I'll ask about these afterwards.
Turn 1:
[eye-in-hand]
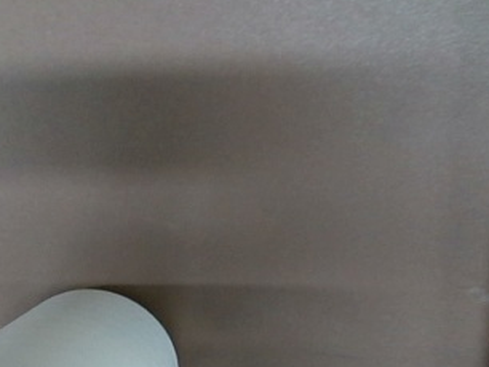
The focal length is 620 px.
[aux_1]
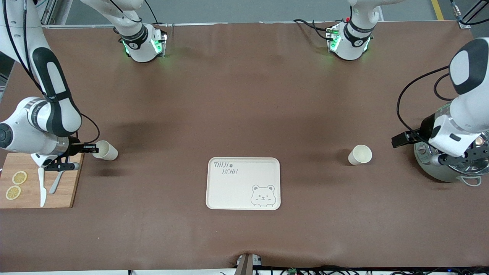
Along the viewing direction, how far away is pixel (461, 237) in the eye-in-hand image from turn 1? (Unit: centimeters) 18.7 centimeters
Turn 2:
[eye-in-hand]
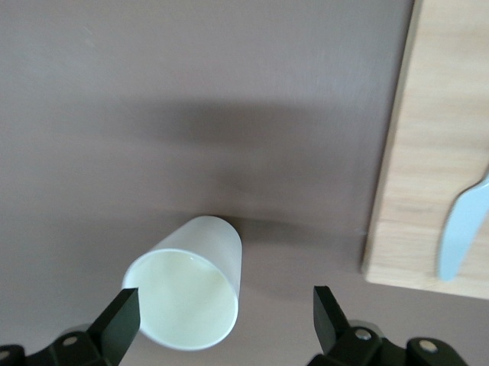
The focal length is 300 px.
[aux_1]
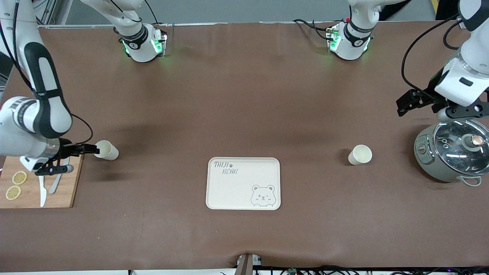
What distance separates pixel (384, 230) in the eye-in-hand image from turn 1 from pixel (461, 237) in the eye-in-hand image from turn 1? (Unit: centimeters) 2.2 centimeters
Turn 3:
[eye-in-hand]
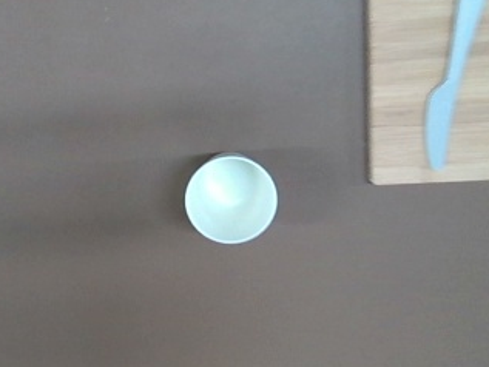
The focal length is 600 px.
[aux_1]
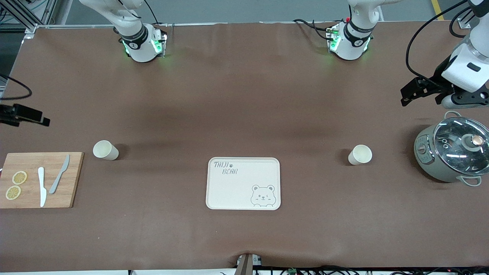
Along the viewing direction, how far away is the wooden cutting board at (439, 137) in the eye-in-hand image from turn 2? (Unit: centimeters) 20.1 centimeters
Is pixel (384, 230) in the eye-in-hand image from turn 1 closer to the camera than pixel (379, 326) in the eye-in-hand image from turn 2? yes
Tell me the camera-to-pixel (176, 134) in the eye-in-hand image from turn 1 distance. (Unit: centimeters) 18.7 centimeters
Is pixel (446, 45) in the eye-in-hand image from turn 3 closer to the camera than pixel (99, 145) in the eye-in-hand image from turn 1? no
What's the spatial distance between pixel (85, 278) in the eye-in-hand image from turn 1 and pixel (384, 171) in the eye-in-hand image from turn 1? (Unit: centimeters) 9.9 centimeters
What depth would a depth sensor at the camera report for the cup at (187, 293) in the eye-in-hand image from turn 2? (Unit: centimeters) 23.5 centimeters
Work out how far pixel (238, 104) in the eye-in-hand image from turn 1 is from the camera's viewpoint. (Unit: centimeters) 18.4 centimeters
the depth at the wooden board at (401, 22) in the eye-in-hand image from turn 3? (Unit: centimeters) 55.1 centimeters
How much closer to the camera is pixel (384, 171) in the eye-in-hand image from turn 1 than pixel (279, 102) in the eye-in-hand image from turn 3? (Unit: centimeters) 38.8 centimeters
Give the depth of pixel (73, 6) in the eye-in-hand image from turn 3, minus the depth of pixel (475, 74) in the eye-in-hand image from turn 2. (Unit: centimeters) 35.7 centimeters
